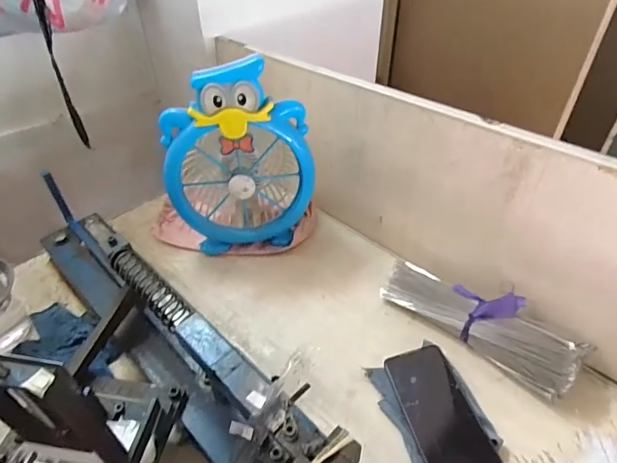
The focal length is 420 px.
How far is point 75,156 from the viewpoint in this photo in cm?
100.3

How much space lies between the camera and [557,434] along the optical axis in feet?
1.566

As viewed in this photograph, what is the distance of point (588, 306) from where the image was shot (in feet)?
1.690

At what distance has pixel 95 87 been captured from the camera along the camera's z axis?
0.990 m

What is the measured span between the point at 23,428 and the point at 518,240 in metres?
0.557

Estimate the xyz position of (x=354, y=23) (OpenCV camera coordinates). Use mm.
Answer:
(116, -522, 1059)

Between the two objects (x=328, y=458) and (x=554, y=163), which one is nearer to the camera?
(x=328, y=458)

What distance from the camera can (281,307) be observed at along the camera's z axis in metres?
0.641

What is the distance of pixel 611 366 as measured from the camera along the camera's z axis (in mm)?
523

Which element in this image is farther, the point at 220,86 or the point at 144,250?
the point at 144,250

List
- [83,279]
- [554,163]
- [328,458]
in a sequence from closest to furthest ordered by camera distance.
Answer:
[328,458] < [554,163] < [83,279]

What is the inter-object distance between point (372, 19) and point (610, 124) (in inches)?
66.82

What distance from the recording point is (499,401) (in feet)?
1.710

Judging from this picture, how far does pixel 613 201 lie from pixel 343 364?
36.6cm

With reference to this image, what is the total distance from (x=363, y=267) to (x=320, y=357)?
0.573ft

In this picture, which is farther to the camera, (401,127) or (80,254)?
(80,254)

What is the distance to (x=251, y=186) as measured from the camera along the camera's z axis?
2.098ft

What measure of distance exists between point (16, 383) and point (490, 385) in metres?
0.508

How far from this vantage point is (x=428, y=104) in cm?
54.8

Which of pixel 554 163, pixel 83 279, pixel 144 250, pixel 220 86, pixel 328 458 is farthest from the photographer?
pixel 144 250

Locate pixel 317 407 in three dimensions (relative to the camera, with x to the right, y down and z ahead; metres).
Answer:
(0.011, 0.218, 0.524)

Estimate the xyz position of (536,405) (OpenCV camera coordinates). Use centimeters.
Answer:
(27.5, 21.0, 50.8)

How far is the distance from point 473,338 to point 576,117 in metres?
2.103
